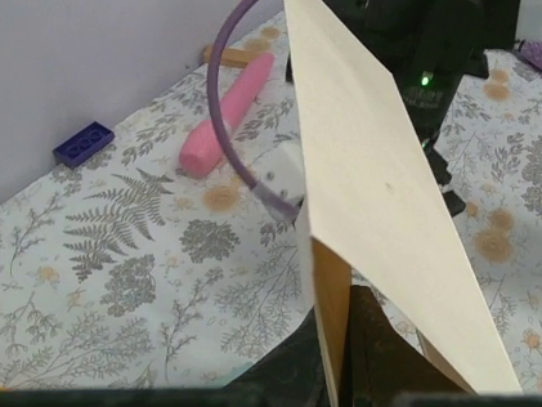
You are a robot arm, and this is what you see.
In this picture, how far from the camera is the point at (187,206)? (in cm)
About 64.5 cm
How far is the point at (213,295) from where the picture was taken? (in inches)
About 22.4 in
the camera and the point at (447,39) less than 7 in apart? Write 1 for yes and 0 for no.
0
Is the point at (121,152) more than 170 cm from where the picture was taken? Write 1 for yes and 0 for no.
0
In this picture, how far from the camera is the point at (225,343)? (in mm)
About 536 mm
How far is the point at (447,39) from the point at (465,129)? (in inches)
About 16.8 in
